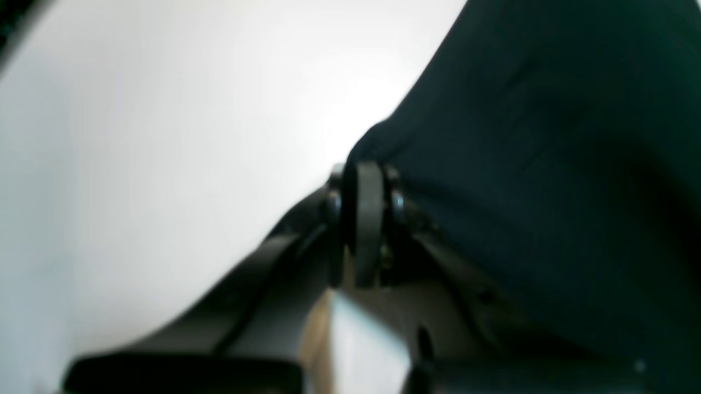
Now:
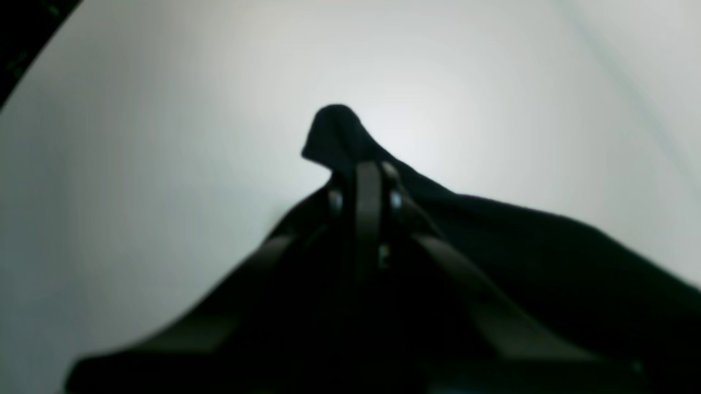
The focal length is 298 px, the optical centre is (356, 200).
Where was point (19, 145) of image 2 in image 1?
out of view
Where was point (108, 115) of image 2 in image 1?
[105, 111]
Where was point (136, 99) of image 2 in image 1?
[142, 96]
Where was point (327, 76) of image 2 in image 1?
[369, 90]
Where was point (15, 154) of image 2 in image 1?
out of view
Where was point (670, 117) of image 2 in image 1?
out of view
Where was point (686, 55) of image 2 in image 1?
out of view
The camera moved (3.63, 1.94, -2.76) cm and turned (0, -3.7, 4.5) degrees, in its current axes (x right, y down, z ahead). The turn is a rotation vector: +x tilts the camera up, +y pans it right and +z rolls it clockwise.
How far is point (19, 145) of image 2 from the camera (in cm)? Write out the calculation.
Match in image 1: out of view, so can't triangulate
Depth by eye ≈ 19.3 cm
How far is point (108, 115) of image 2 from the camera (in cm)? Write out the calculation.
Match in image 1: (105, 111)
Lens distortion: small
With the camera's turn undone = (105, 111) rotated by (0, 3.7, -4.5) degrees = (130, 134)
Shift in x = 130 − 108 = 22 px
Pixels from centre = 130 − 356 = -226 px
Depth = (focal length × move right − pixels from centre × move ahead) / shift = (298 × 3.63 − (-226) × (-2.76)) / 22 = (1081.74 − 623.76) / 22 = 457.98 / 22 = 20.8 cm
